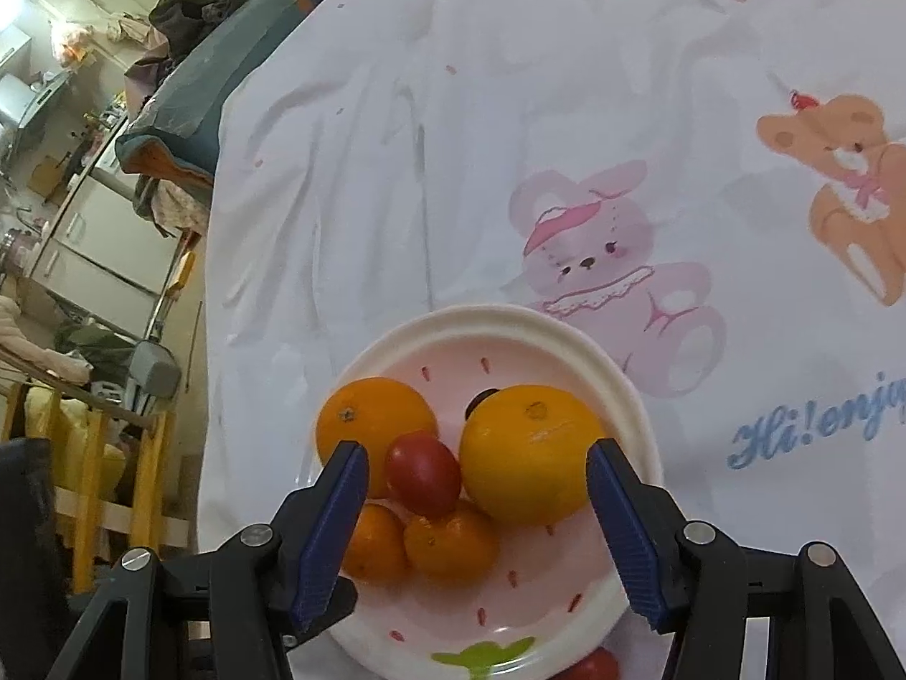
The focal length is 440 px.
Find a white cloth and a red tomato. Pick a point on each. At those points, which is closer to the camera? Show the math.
White cloth: pixel (384, 187), depth ≈ 33.3 cm
Red tomato: pixel (420, 468), depth ≈ 17.9 cm
Comparison: 17.9 < 33.3
Closer to the camera: red tomato
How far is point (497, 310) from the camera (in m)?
0.229
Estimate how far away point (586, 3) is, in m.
0.312
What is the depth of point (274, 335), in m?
0.318
